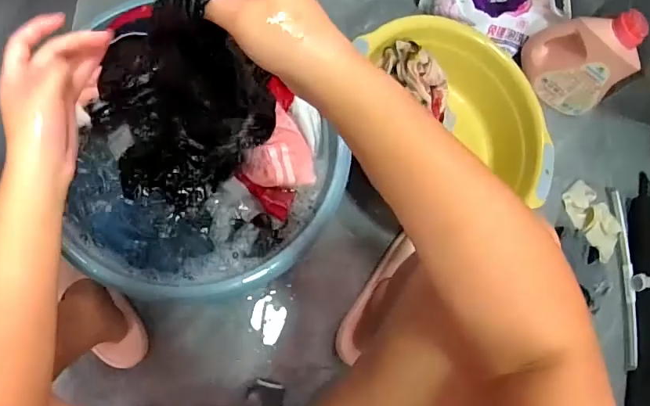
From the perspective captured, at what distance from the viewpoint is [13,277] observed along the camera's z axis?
277 millimetres

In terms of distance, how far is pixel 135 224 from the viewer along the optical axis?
61.6cm

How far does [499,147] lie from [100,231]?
70.5 cm

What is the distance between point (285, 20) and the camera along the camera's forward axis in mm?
266

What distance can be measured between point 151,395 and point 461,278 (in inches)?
23.12

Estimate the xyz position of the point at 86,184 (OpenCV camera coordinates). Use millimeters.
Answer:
(-327, -31, 611)

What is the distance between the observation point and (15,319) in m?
0.27

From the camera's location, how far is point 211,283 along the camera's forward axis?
2.036 feet

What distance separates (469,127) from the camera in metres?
0.88

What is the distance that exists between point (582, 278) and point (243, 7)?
0.87 metres

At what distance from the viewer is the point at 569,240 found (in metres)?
0.93

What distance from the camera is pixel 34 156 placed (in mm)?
297

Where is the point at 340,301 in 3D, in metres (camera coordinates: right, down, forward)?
(0.029, 0.159, 0.789)

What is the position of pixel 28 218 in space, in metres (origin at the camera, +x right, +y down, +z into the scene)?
(-0.203, 0.007, 0.289)

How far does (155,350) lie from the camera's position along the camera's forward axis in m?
0.71
